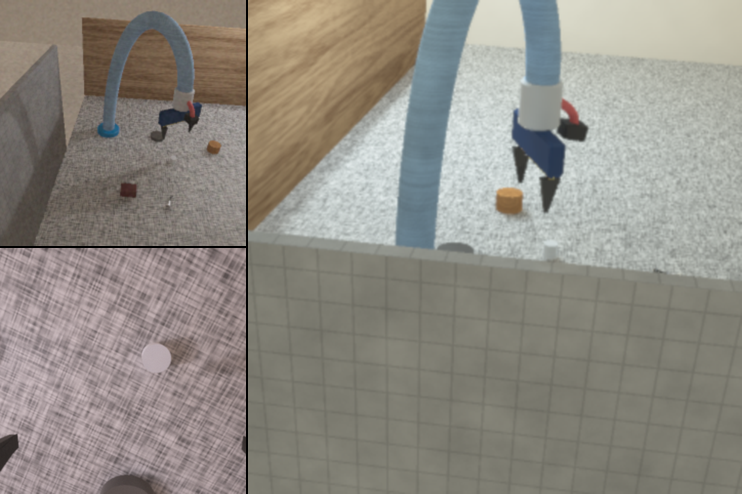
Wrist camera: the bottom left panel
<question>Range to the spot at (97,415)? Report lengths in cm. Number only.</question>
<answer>19.6</answer>
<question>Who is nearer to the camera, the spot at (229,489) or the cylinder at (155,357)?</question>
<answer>cylinder at (155,357)</answer>
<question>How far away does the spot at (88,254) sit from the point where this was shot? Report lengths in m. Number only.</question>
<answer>0.172</answer>
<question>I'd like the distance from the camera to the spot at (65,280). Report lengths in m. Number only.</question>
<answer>0.177</answer>
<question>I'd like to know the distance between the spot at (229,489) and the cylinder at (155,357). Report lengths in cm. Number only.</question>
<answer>15.1</answer>
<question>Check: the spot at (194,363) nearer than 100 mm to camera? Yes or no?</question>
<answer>no</answer>
